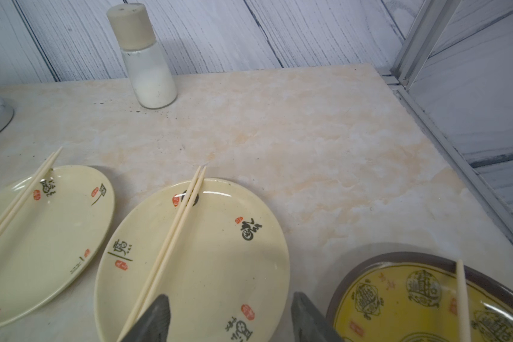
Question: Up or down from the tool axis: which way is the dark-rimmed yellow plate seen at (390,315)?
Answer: Down

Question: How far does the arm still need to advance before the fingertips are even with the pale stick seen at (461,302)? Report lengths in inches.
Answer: 0.9 in

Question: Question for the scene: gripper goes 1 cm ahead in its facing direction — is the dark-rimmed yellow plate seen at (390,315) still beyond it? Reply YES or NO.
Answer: YES

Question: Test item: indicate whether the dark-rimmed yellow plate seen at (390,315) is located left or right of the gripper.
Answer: Right

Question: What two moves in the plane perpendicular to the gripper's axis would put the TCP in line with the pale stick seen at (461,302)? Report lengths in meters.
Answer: 0.146 m to the right, 0.033 m down

